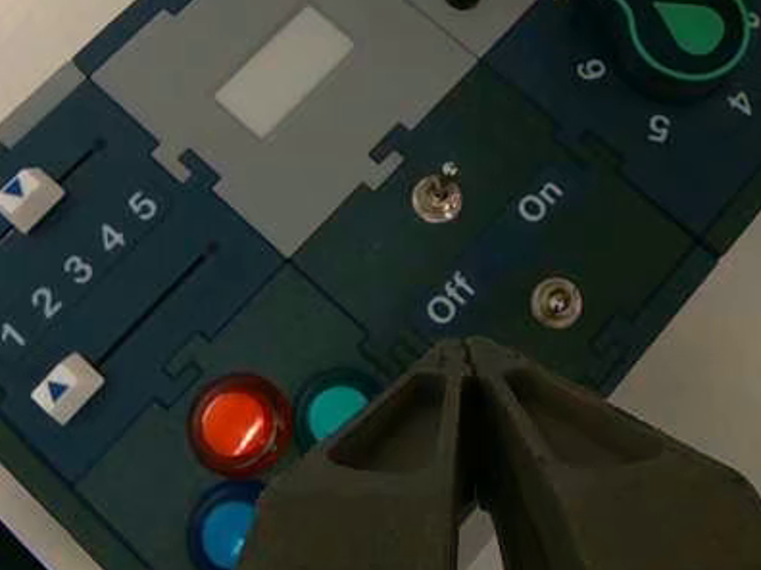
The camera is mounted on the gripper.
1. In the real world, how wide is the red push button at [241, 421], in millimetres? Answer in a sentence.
The physical width of the red push button at [241, 421] comes out to 32 millimetres.
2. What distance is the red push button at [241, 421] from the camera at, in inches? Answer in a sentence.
Relative to the camera, the red push button at [241, 421] sits at a depth of 10.1 inches.
